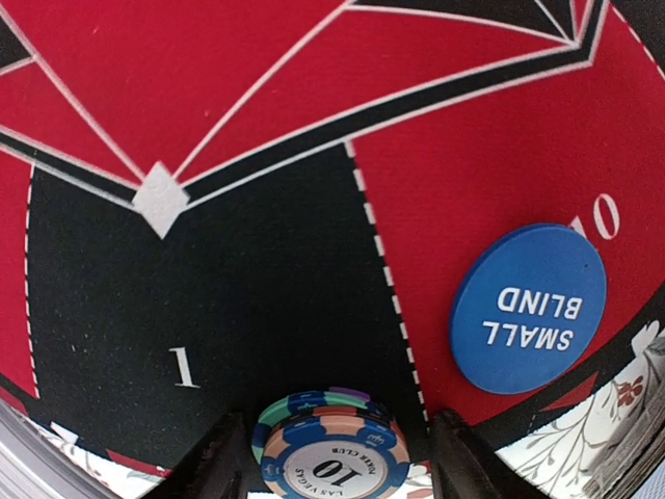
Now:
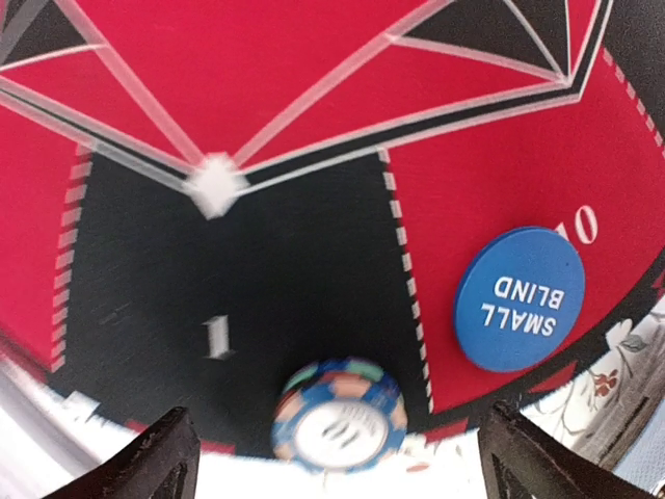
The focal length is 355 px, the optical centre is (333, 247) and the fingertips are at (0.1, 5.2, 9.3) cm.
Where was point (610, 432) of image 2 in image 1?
[634, 445]
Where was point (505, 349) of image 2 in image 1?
[513, 369]
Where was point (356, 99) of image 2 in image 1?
[311, 83]
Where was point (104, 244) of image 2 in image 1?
[58, 272]
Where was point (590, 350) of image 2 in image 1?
[613, 360]
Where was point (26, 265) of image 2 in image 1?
out of view
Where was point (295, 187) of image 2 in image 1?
[249, 195]
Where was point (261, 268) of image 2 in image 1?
[221, 290]
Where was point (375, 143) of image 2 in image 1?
[340, 136]
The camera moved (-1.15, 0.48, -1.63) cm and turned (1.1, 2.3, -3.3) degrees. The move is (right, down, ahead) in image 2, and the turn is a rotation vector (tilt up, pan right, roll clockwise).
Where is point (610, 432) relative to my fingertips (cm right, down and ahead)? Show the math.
Match in image 1: (634, 445)
Lens distortion: too large to triangulate
Depth ≈ 10.7 cm
Right of the camera ≈ 12.1 cm
Down from the camera ≈ 8.1 cm
From the fingertips = (right, down, depth) − fingertips = (12.1, 8.1, 10.7) − (0.1, 5.2, 9.3) = (12.0, 2.9, 1.4) cm
Between the fingers? no
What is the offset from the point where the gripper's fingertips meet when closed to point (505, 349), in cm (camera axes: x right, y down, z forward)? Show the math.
Match in image 1: (513, 369)
Lens distortion: too large to triangulate
Depth ≈ 10.2 cm
Right of the camera ≈ 5.5 cm
Down from the camera ≈ 3.3 cm
From the fingertips = (right, down, depth) − fingertips = (5.5, 3.3, 10.2) − (0.1, 5.2, 9.3) = (5.4, -1.9, 0.9) cm
Between the fingers? no
